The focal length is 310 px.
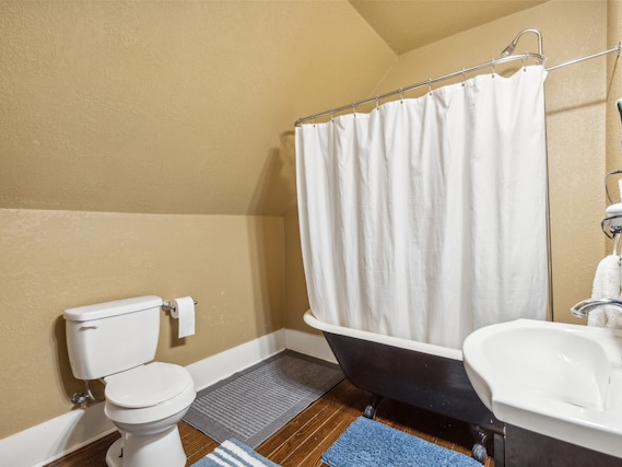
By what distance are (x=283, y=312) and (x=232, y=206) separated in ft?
3.76

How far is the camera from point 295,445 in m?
1.64

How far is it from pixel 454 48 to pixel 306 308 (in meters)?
2.27

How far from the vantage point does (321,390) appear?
2160mm

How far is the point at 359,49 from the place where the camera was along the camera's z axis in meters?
2.06

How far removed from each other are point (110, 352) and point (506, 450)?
179cm

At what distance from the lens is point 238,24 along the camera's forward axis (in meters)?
1.50

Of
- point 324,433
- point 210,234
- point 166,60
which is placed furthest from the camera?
point 210,234

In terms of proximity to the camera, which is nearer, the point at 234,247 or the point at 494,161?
the point at 494,161

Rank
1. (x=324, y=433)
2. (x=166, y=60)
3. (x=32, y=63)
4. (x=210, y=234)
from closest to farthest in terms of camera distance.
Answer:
(x=32, y=63), (x=166, y=60), (x=324, y=433), (x=210, y=234)

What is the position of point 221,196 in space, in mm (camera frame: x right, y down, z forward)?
(-653, -270, 2259)

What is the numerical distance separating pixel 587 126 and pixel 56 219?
9.40 feet

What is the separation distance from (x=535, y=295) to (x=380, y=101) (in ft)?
5.83

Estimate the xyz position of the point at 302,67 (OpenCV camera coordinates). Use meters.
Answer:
(-0.05, -1.01, 1.89)

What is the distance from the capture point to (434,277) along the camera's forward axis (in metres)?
1.61

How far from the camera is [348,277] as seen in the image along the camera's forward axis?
1893 millimetres

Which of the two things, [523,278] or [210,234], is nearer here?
[523,278]

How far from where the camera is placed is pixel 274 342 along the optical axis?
2.82 meters

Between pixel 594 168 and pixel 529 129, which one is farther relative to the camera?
pixel 594 168

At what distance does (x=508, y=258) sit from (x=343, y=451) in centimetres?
124

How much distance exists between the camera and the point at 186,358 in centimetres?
220

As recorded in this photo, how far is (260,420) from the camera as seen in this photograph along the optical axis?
6.05ft

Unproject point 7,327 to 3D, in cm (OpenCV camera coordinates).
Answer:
(-146, 45, 149)
